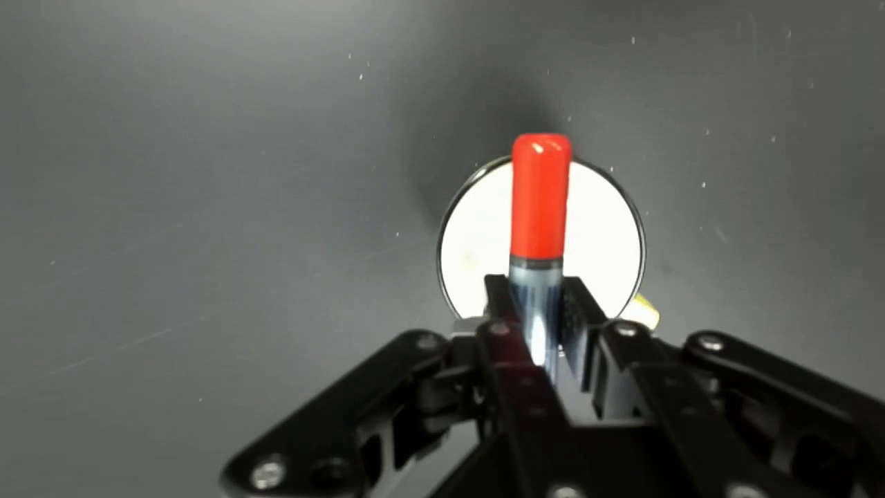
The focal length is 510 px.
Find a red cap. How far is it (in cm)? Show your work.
Pixel: (542, 149)
Opposite edges: (539, 259), (542, 134)
Apparent size = sqrt((542 - 539)^2 + (259 - 134)^2) = 125 px
Physical size: about 3.8 cm
Depth = focal length * physical size / apparent size = 510 * 3.8 / 125 = 15.5 cm
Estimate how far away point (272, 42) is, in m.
0.30
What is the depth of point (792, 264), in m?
0.32
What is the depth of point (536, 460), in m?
0.08
